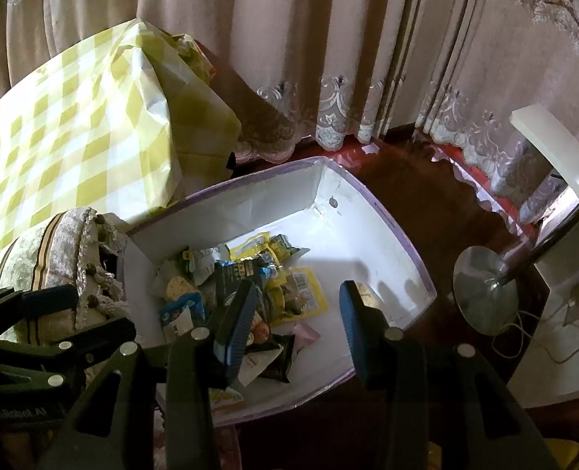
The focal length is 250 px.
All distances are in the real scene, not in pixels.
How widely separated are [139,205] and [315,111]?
0.878 metres

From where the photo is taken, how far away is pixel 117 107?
31.3 centimetres

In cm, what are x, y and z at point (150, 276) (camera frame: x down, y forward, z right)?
(5.9, 30.5, -19.3)

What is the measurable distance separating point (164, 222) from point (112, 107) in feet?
0.873

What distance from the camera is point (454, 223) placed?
3.510 ft

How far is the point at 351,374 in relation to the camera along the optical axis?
0.191 meters

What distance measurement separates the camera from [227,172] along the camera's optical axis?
561mm

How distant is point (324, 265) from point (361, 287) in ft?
0.212

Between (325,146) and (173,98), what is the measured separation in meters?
0.822

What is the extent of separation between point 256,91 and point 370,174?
74.3 cm

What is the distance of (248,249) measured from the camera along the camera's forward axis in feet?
1.147

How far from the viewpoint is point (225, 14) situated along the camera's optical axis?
1.590ft

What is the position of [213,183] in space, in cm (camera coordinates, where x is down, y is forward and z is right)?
(-11.6, 54.2, -17.4)

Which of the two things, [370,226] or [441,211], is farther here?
[441,211]

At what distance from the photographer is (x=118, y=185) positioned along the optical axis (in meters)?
0.261

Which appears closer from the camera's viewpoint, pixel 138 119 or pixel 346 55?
pixel 138 119

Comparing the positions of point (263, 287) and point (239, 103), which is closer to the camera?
point (263, 287)

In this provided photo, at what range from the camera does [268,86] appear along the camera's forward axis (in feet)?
2.329

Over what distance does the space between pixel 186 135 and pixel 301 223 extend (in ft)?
0.893

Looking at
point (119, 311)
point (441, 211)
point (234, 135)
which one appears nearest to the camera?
point (119, 311)

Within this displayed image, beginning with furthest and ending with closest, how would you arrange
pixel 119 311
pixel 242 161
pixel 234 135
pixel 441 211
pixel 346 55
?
pixel 441 211 → pixel 242 161 → pixel 346 55 → pixel 234 135 → pixel 119 311

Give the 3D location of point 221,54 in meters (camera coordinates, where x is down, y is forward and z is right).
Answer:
(-0.546, 0.594, -0.213)

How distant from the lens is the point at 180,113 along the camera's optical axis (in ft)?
1.234
